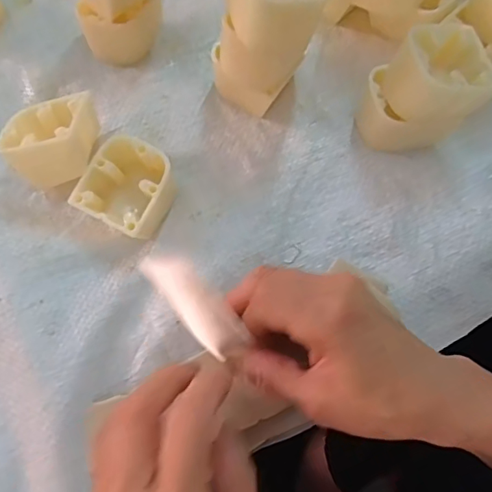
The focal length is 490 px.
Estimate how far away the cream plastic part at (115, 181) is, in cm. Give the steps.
Opposite edges: (89, 164), (170, 208)
Physical size ≈ 5.9 cm
Size in pixels = √((170 - 89)² + (208 - 164)²) = 92 px
Depth = focal length × physical size / size in pixels = 490 × 5.9 / 92 = 31.4 cm
